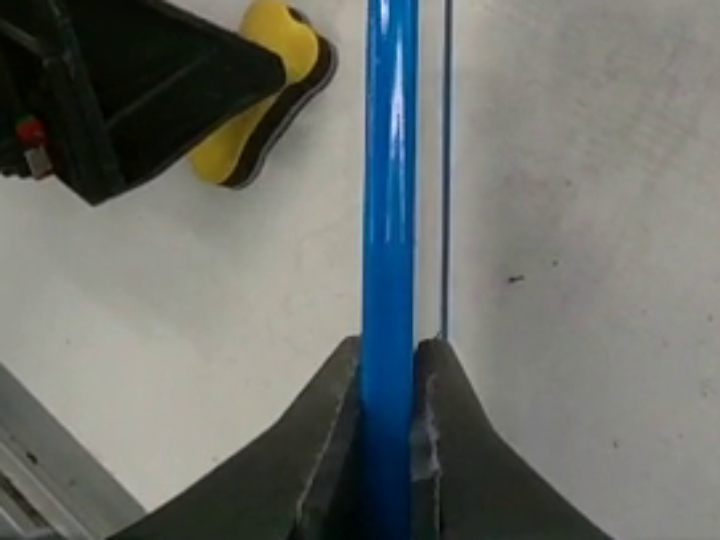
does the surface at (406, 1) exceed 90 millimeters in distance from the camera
yes
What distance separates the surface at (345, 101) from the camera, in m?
0.392
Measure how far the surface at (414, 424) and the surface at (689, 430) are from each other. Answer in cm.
22.5
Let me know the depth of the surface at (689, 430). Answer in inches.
12.4
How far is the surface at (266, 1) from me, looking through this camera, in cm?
39.2
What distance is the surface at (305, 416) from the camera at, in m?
0.115
